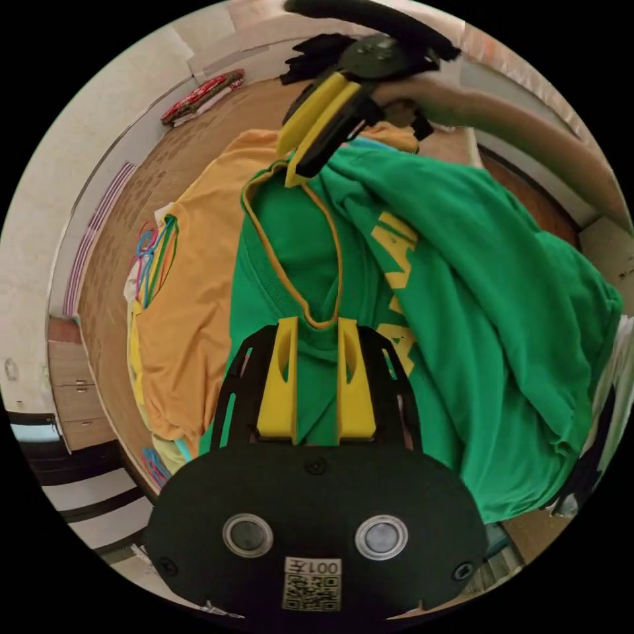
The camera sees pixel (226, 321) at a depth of 22 cm.
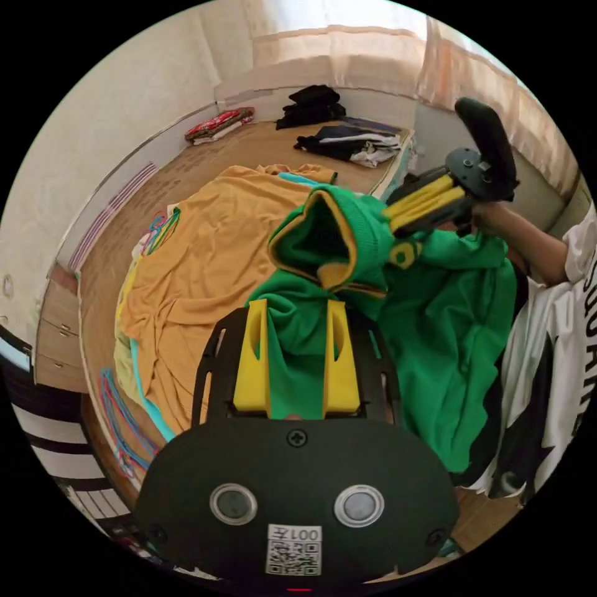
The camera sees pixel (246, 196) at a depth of 38 cm.
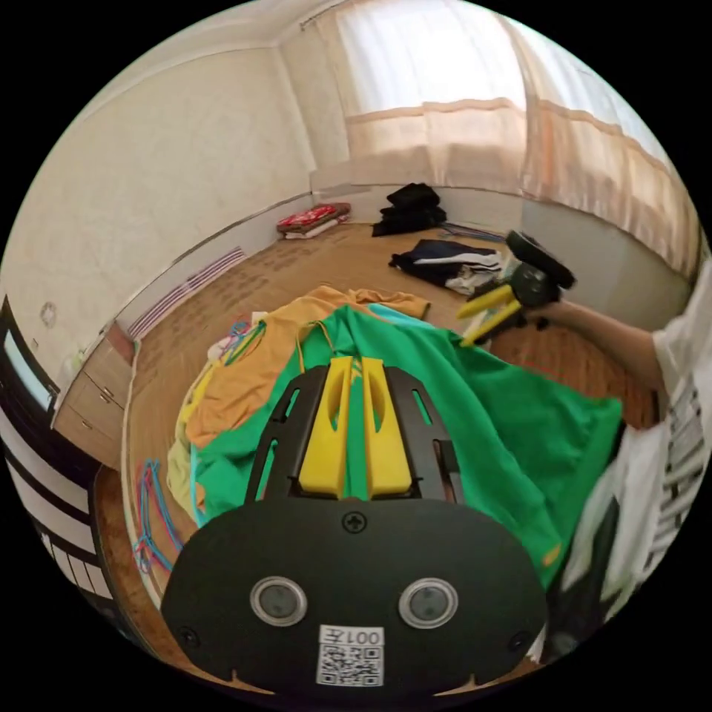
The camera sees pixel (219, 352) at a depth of 59 cm.
